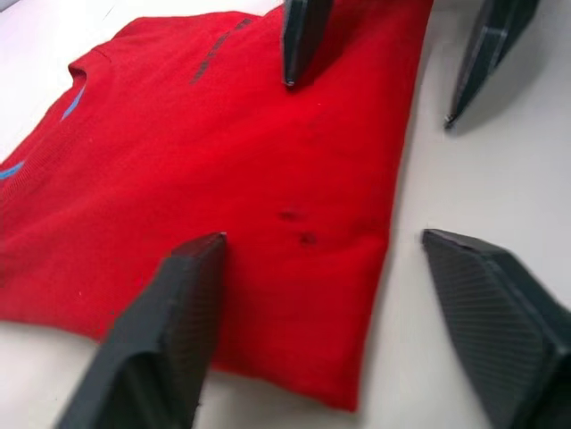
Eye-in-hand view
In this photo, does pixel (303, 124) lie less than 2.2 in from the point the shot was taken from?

No

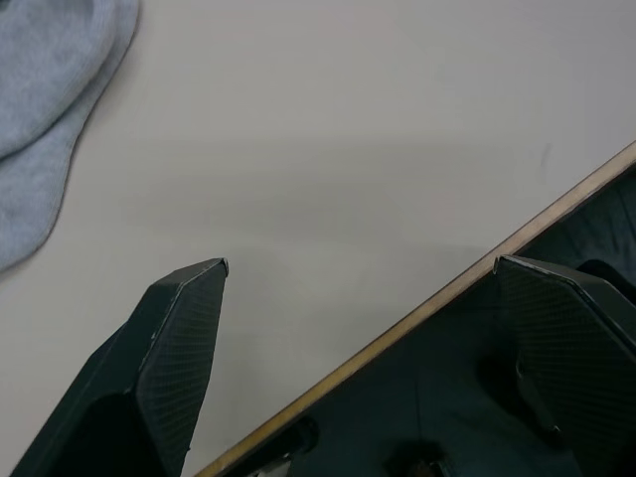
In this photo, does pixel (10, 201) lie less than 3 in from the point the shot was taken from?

No

